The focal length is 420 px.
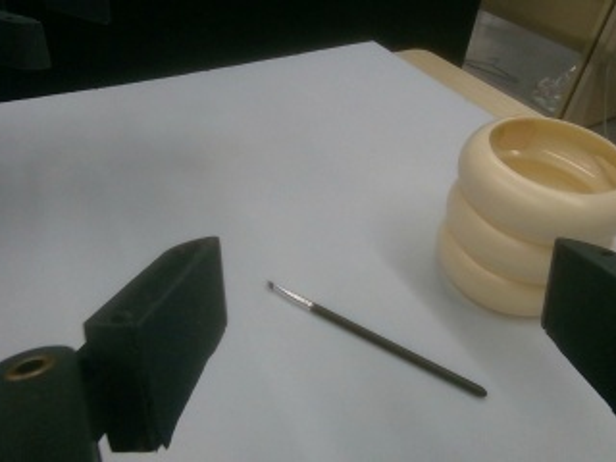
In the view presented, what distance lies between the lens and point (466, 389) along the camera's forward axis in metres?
0.232

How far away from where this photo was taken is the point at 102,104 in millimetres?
455

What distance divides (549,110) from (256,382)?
1939 mm

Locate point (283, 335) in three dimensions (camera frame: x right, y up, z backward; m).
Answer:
(-0.014, -0.064, -0.260)

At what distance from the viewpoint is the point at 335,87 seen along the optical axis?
19.48 inches

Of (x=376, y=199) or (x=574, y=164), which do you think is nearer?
(x=574, y=164)

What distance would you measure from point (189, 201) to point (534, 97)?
6.482 ft

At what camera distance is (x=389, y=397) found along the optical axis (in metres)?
0.230

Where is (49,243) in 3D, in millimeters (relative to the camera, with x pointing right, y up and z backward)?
(-183, -9, -315)

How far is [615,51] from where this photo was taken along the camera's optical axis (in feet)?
4.395

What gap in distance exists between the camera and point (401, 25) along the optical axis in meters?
1.085

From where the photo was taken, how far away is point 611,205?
20.1 cm

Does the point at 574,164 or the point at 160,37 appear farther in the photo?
the point at 160,37

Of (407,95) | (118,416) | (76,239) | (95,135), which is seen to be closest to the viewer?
(118,416)

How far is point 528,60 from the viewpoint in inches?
78.18

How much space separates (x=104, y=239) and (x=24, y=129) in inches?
7.36

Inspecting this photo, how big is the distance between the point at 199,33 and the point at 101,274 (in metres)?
0.539
